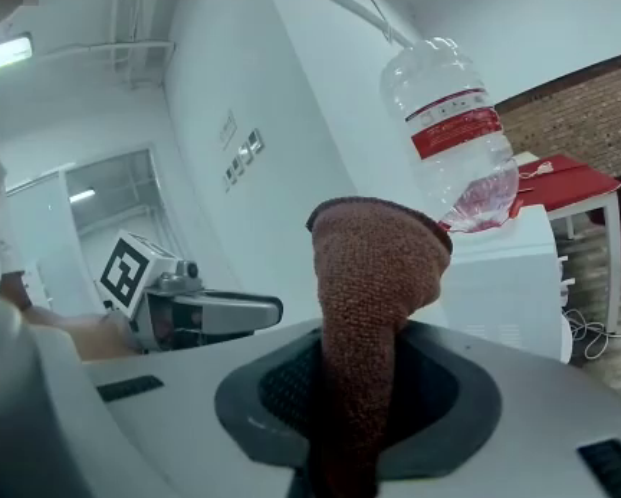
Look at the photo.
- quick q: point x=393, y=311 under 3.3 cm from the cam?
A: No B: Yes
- A
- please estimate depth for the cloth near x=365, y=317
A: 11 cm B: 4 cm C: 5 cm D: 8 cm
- D
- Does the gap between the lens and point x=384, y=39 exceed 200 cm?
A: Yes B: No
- B
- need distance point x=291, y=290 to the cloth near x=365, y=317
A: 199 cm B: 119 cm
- B
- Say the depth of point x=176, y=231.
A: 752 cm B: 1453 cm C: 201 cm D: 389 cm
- C
